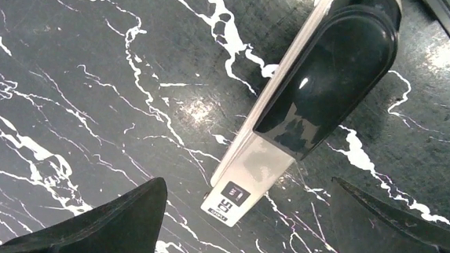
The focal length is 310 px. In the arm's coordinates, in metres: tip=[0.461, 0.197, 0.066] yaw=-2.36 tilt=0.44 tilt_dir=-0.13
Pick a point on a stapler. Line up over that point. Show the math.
Stapler: pixel (341, 53)
Going straight down, the gripper lands at: (249, 181)
Gap right in the image ≈ 0.034 m
Gap up in the image ≈ 0.069 m
Image right, in the arm's axes = (cos(yaw), sin(yaw)) = (cos(-2.36), sin(-2.36)) = (-0.710, -0.704)
Image up, in the arm's axes = (-sin(yaw), cos(yaw)) = (0.704, -0.710)
Move = gap right × image right + gap up × image up = 0.034 × (-0.710, -0.704) + 0.069 × (0.704, -0.710) = (0.024, -0.073) m
Goal = tip + move = (0.461, 0.197) + (0.024, -0.073) = (0.485, 0.124) m
Distance to move = √(0.024² + (-0.073)²) = 0.077 m
Lined up before the move (within 0.02 m)? 0.077 ≥ 0.02, so no
